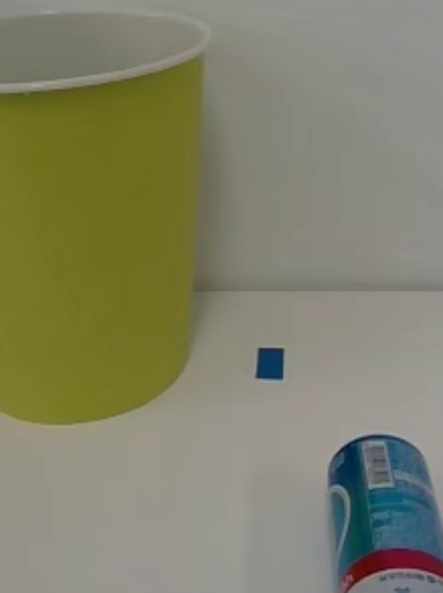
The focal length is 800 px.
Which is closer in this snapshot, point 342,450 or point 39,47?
point 342,450

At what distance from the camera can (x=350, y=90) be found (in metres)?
0.58

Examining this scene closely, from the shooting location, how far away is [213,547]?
0.42m

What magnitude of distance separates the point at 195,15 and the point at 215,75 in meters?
0.05

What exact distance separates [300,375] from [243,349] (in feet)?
0.16

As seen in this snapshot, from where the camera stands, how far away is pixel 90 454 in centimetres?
48.9

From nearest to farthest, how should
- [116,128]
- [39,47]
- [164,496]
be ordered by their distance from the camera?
1. [116,128]
2. [164,496]
3. [39,47]

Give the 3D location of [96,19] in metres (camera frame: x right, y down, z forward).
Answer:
(-0.088, -0.196, 0.545)

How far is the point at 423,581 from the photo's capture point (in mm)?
343

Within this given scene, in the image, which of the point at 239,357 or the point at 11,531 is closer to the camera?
the point at 11,531

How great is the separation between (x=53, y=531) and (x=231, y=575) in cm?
9.9

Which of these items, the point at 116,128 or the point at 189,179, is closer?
the point at 116,128

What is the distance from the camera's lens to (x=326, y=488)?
0.46 m

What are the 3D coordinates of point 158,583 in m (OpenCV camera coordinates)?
(-0.031, 0.142, 0.405)

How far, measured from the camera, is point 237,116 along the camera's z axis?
591 mm

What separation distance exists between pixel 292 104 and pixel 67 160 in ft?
0.76

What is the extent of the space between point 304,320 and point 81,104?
286 mm

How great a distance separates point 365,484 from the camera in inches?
15.50

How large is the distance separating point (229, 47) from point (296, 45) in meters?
0.05

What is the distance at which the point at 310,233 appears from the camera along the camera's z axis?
0.64 m

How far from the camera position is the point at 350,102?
583 millimetres

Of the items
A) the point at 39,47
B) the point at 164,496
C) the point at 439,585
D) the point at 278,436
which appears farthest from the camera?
the point at 39,47

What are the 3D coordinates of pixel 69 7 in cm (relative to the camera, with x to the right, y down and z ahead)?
(-10.9, -20.8, 55.2)
